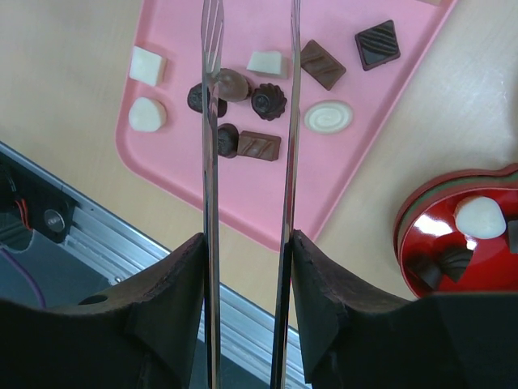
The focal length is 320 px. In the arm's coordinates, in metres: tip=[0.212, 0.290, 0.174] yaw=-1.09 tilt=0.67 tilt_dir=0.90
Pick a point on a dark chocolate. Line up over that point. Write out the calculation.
Dark chocolate: pixel (269, 100)
Going straight down, the gripper lands at: (304, 176)
Offset right in the picture ≈ -0.027 m
Offset up in the picture ≈ 0.064 m
Picture right, in the arm's axes = (cos(yaw), sin(yaw)) = (cos(-1.09), sin(-1.09)) = (0.462, -0.887)
Picture up, in the arm's axes = (-sin(yaw), cos(yaw)) = (0.887, 0.462)
Move = offset right · picture right + offset up · picture up = -0.027 · (0.462, -0.887) + 0.064 · (0.887, 0.462) = (0.044, 0.054) m
Goal = tip + move = (0.212, 0.290) + (0.044, 0.054) = (0.256, 0.344) m
Length of the move = √(0.044² + 0.054²) = 0.070 m
Lined up to begin with (within 0.02 m)? 0.070 ≥ 0.02, so no
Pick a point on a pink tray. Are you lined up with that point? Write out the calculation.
Pink tray: pixel (166, 156)
Going straight down, the gripper lands at: (304, 176)
Offset right in the picture ≈ -0.137 m
Offset up in the picture ≈ 0.014 m
Picture right, in the arm's axes = (cos(yaw), sin(yaw)) = (cos(-1.09), sin(-1.09)) = (0.462, -0.887)
Picture up, in the arm's axes = (-sin(yaw), cos(yaw)) = (0.887, 0.462)
Move = offset right · picture right + offset up · picture up = -0.137 · (0.462, -0.887) + 0.014 · (0.887, 0.462) = (-0.051, 0.128) m
Goal = tip + move = (0.212, 0.290) + (-0.051, 0.128) = (0.161, 0.418) m
Length of the move = √((-0.051)² + 0.128²) = 0.138 m
Lined up (within 0.02 m)? 0.138 ≥ 0.02, so no
